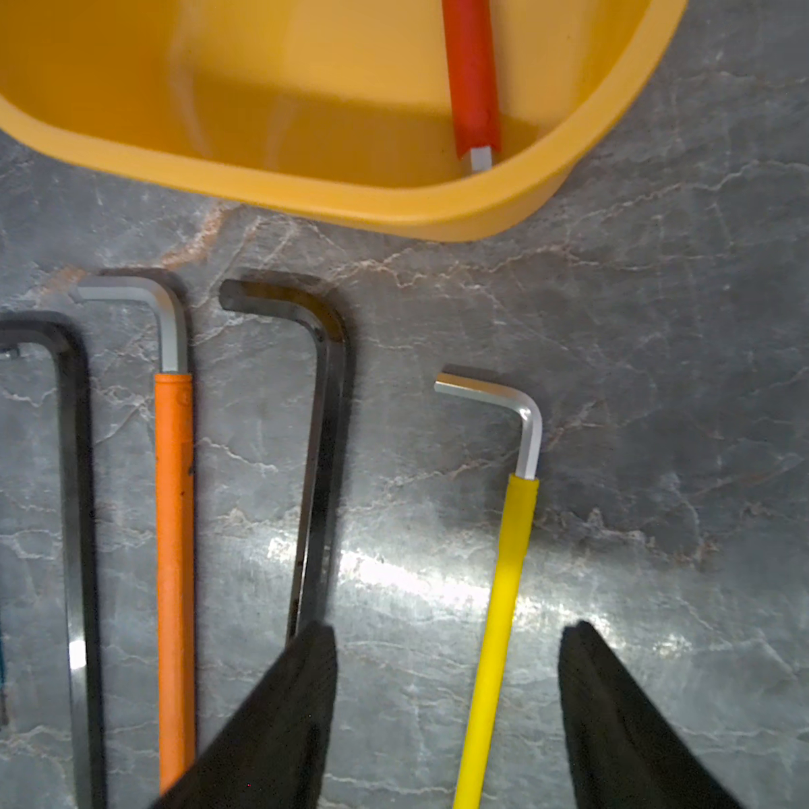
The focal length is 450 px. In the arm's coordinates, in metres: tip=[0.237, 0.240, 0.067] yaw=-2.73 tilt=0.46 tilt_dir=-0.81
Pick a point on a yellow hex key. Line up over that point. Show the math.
Yellow hex key: at (499, 594)
Where the gripper would land: (470, 552)
Offset right in the image ~ 0.010 m
Offset up in the image ~ -0.010 m
Image right, in the arm's axes = (cos(yaw), sin(yaw)) = (cos(-2.73), sin(-2.73)) = (-0.916, -0.400)
Image up, in the arm's axes = (-sin(yaw), cos(yaw)) = (0.400, -0.916)
Move = offset right * image right + offset up * image up = 0.010 * (-0.916, -0.400) + (-0.010) * (0.400, -0.916) = (-0.013, 0.005) m
Goal = tip + move = (0.237, 0.240) + (-0.013, 0.005) = (0.224, 0.245) m
Distance to move = sqrt((-0.013)**2 + 0.005**2) = 0.014 m
Lined up to begin with (within 0.02 m)? 0.014 < 0.02, so yes
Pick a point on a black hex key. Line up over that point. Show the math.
Black hex key: at (325, 456)
Where the gripper would land: (470, 552)
Offset right in the image ~ -0.047 m
Offset up in the image ~ 0.030 m
Image right, in the arm's axes = (cos(yaw), sin(yaw)) = (cos(-2.73), sin(-2.73)) = (-0.916, -0.400)
Image up, in the arm's axes = (-sin(yaw), cos(yaw)) = (0.400, -0.916)
Move = offset right * image right + offset up * image up = -0.047 * (-0.916, -0.400) + 0.030 * (0.400, -0.916) = (0.055, -0.009) m
Goal = tip + move = (0.237, 0.240) + (0.055, -0.009) = (0.292, 0.231) m
Distance to move = sqrt(0.055**2 + (-0.009)**2) = 0.056 m
Lined up to begin with (within 0.02 m)? 0.056 >= 0.02, so no
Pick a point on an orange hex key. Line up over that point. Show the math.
Orange hex key: at (174, 526)
Where the gripper would land: (470, 552)
Offset right in the image ~ -0.104 m
Offset up in the image ~ 0.005 m
Image right, in the arm's axes = (cos(yaw), sin(yaw)) = (cos(-2.73), sin(-2.73)) = (-0.916, -0.400)
Image up, in the arm's axes = (-sin(yaw), cos(yaw)) = (0.400, -0.916)
Move = offset right * image right + offset up * image up = -0.104 * (-0.916, -0.400) + 0.005 * (0.400, -0.916) = (0.097, 0.037) m
Goal = tip + move = (0.237, 0.240) + (0.097, 0.037) = (0.334, 0.277) m
Distance to move = sqrt(0.097**2 + 0.037**2) = 0.104 m
Lined up to begin with (within 0.02 m)? 0.104 >= 0.02, so no
